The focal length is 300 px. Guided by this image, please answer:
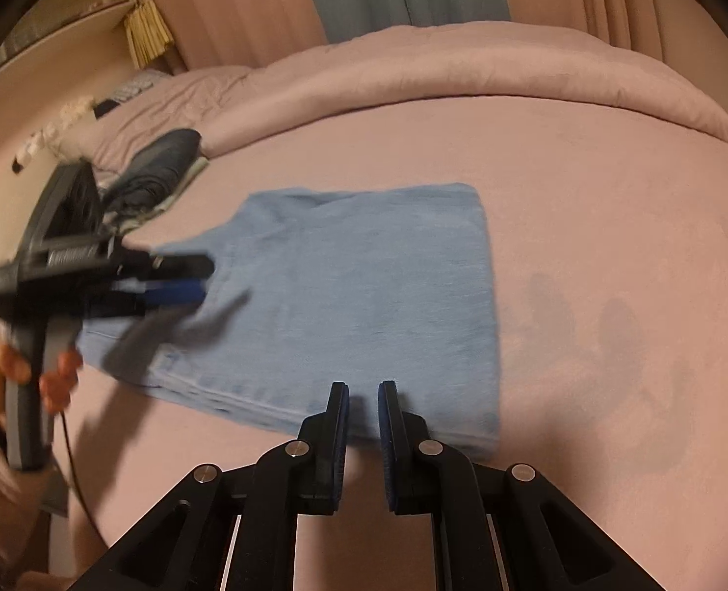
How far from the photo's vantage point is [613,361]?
0.110m

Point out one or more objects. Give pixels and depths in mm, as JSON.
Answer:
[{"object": "dark garment", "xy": [167, 163], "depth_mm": 448}, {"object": "pink bed sheet", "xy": [613, 222], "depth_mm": 159}, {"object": "folded pink comforter", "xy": [466, 65], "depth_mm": 333}]

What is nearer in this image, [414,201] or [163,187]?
[414,201]

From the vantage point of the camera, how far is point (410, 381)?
14.1cm

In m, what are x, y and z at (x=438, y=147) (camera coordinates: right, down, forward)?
(0.076, -0.152, 0.280)

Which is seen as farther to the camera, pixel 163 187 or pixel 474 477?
pixel 163 187

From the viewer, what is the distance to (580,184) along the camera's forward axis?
191 mm

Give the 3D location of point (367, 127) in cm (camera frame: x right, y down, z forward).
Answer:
(0.5, -23.1, 37.3)

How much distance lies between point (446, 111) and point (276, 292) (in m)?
0.324

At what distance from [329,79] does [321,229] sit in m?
0.343

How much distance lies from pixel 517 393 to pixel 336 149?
340 millimetres

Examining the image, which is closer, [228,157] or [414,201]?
[414,201]

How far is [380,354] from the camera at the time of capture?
15.6 centimetres

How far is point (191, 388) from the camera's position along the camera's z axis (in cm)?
18.2

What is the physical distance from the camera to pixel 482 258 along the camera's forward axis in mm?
172

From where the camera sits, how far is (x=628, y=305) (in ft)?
0.401

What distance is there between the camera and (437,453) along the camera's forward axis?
0.073m
